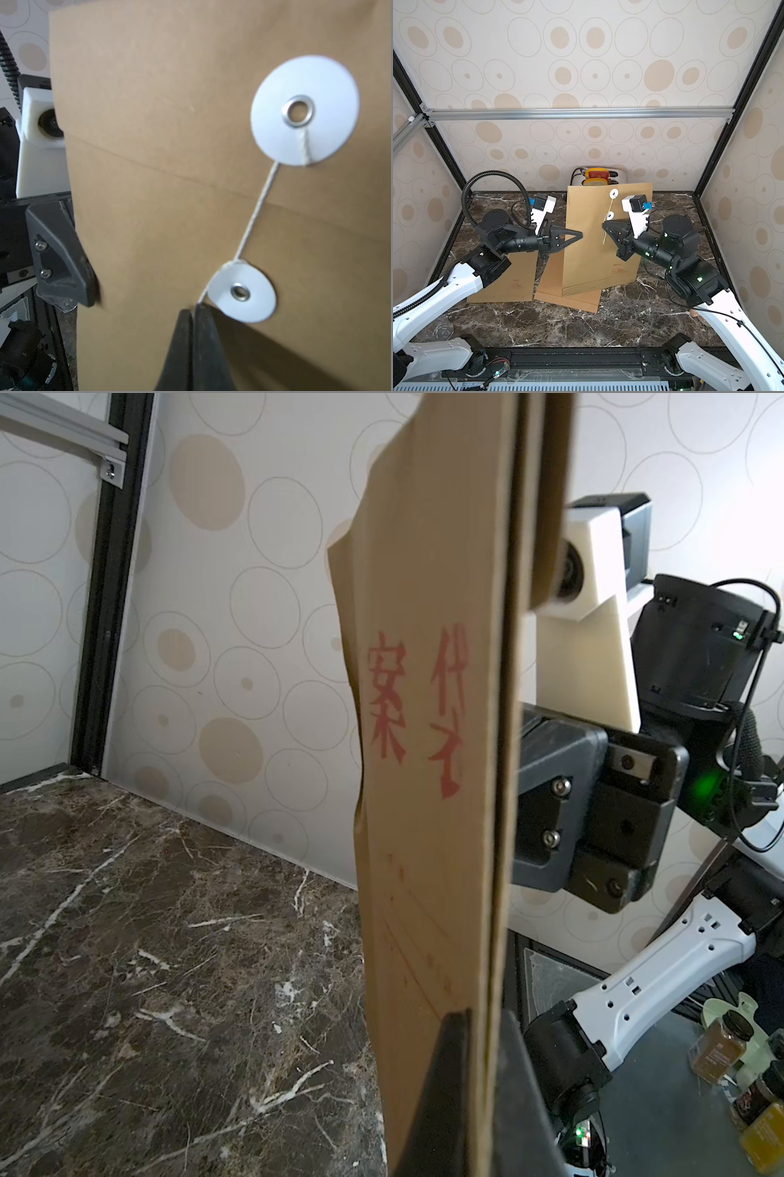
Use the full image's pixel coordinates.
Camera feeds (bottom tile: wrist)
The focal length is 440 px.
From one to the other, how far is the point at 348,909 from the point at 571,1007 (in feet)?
1.165

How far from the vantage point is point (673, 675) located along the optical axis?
0.683 feet

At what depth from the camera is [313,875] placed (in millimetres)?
729

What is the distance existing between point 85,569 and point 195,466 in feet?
0.672

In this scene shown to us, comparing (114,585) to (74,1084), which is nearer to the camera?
(74,1084)

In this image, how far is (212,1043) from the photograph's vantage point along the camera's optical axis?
47.5cm

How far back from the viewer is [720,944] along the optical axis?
401 millimetres

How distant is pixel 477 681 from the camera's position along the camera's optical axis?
68 millimetres

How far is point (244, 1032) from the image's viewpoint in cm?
49.1

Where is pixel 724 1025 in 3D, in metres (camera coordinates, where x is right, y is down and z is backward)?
(0.507, 0.346, -0.585)

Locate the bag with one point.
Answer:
[431, 800]

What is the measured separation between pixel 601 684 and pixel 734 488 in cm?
56.5

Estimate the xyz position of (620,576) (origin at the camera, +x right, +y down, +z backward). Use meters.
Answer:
(0.085, -0.072, -0.149)

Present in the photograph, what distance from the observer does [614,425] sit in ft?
1.649

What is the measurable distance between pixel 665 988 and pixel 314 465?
73.6 centimetres

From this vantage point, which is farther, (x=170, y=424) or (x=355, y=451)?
(x=170, y=424)

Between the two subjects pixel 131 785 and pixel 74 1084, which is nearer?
pixel 74 1084

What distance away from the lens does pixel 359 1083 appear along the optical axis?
0.476 meters
